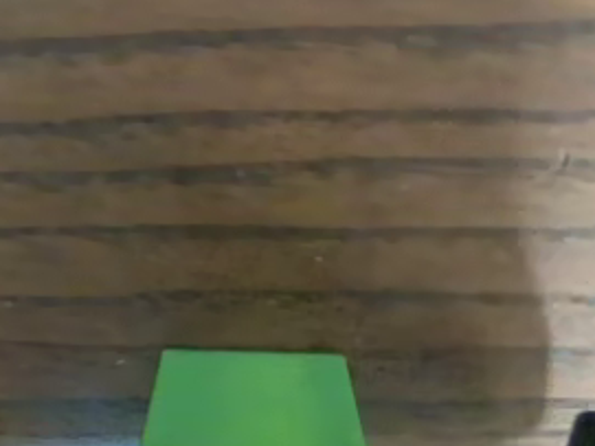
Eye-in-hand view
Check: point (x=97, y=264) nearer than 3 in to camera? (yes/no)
No
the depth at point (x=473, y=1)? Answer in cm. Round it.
Approx. 9 cm
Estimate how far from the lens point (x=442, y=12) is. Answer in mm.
Approx. 92 mm
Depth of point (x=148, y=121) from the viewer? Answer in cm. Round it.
Approx. 9 cm
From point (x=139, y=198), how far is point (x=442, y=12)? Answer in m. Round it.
Approx. 0.05 m
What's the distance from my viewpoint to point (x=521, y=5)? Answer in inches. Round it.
Approx. 4 in
